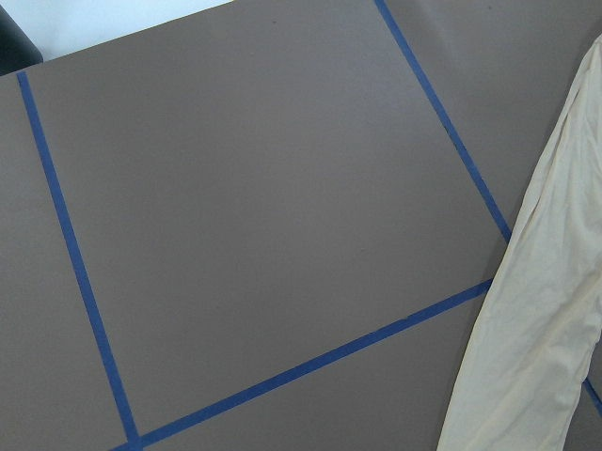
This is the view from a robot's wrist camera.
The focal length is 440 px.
Does the spot at (254, 234) fall at a range of less than 20 cm from the camera?
(A) Yes
(B) No
(B) No
Does the spot at (542, 365) fall at a range of less than 30 cm from the camera?
(A) Yes
(B) No
(B) No
Does the spot at (489, 226) fall at a range of less than 110 cm from the camera?
(A) No
(B) Yes
(B) Yes
